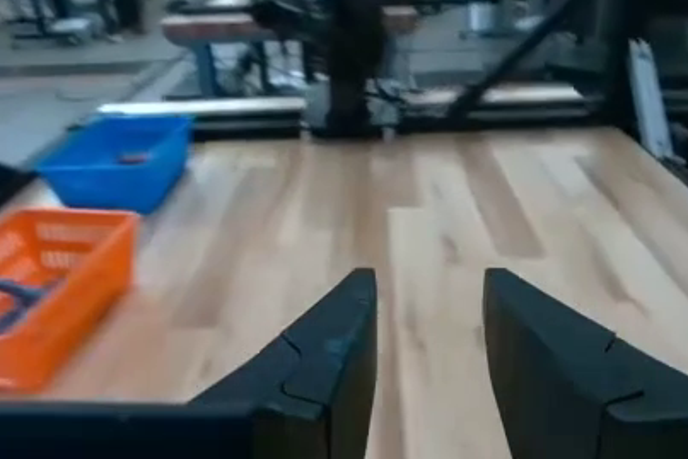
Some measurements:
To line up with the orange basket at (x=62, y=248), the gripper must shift left.
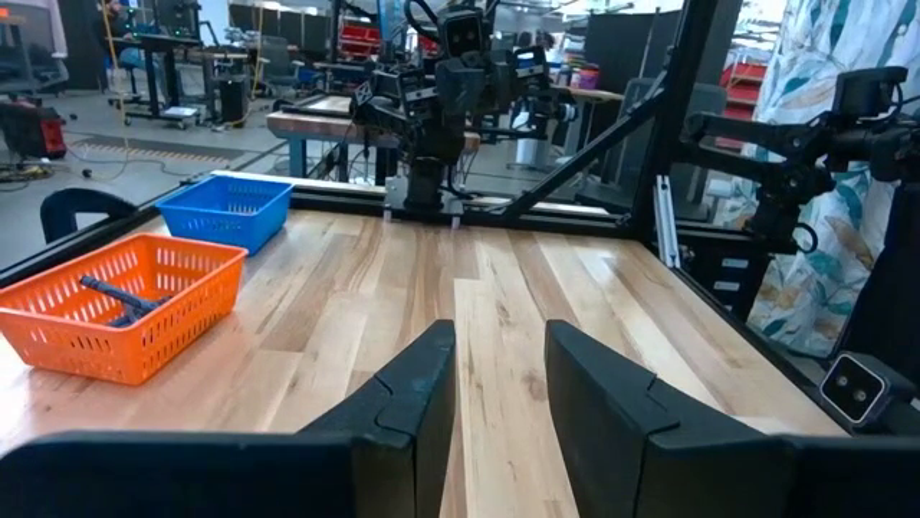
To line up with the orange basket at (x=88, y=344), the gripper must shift left.
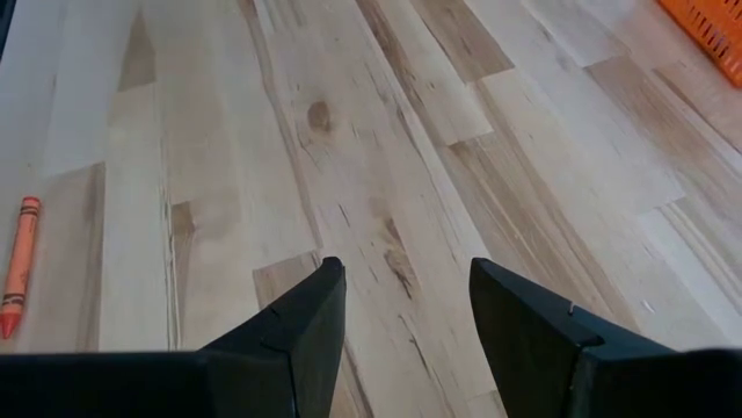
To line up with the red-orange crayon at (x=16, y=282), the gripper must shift left.
